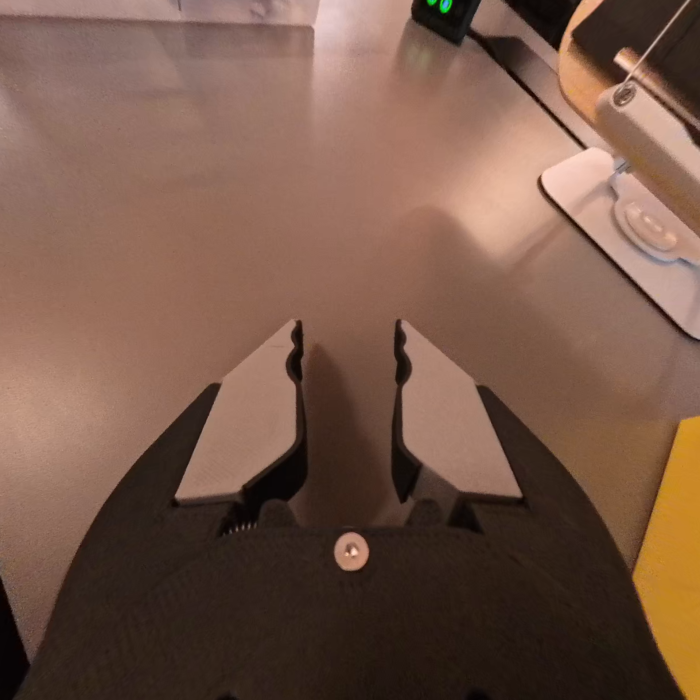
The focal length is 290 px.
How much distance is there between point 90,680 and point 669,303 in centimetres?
42.4

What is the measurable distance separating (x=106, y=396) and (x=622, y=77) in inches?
14.99

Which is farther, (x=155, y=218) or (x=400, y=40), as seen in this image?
(x=400, y=40)

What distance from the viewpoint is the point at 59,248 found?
6.17 inches

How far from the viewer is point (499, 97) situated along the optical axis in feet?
1.177

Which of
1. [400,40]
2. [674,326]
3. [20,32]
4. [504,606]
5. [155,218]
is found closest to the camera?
[504,606]

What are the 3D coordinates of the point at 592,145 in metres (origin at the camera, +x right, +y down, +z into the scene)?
(0.313, -0.263, 0.379)

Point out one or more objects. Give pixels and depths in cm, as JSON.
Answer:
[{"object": "yellow bin", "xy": [674, 530], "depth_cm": 17.0}]

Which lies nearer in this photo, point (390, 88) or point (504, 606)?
point (504, 606)

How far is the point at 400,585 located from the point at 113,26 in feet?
1.303

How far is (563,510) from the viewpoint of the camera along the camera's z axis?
0.060 meters

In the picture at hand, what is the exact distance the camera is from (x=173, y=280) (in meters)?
0.166

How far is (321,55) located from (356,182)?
6.73 inches

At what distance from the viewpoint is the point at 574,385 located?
214mm

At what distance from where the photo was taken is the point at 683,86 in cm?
19.4

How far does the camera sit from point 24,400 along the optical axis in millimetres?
128

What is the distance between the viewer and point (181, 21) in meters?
0.255

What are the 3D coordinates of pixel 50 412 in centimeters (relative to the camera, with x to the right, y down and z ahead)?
(-13.2, 2.7, 12.9)
